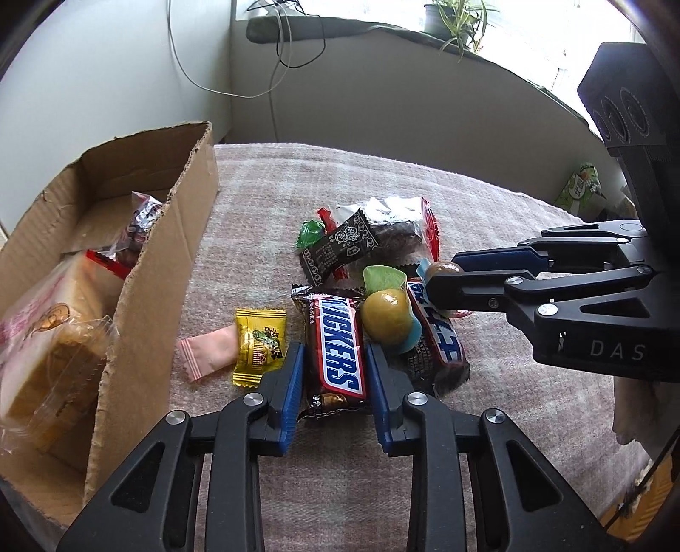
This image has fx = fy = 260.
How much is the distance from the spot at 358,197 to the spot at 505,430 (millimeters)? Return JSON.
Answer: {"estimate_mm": 201}
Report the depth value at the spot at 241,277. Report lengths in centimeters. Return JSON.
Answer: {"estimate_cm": 15.5}
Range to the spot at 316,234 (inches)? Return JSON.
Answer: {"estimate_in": 6.9}
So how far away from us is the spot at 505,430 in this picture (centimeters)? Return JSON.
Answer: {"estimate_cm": 5.6}
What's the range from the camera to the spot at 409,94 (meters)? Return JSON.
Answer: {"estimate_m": 0.499}
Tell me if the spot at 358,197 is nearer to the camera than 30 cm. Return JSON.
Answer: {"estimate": true}
